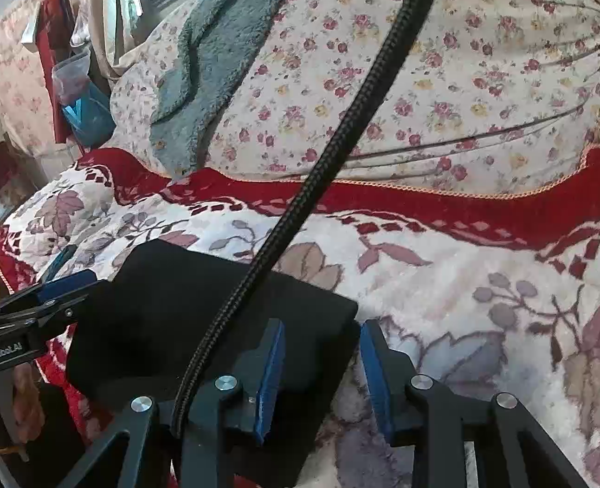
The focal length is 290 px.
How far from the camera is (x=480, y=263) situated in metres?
0.245

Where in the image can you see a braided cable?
(339, 149)

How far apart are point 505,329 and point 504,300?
34mm

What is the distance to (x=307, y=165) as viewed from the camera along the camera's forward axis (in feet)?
1.577

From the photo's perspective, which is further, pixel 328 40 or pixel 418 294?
pixel 328 40

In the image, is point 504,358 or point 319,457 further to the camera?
point 504,358

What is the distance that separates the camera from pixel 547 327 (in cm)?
17.1

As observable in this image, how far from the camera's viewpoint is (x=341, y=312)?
16.5 cm

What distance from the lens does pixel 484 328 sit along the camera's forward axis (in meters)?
0.185

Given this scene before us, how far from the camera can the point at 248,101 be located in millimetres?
522

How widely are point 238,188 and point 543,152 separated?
0.515 m

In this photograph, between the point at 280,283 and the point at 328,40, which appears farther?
the point at 328,40

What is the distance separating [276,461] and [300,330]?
0.077 metres

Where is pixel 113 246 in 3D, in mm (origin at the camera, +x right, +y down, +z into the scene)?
(-305, 1, 396)

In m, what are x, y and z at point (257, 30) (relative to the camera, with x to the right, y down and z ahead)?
(-0.093, -0.431, 0.457)

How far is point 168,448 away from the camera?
0.061m

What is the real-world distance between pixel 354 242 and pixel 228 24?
0.560m

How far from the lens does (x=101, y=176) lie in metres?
0.620
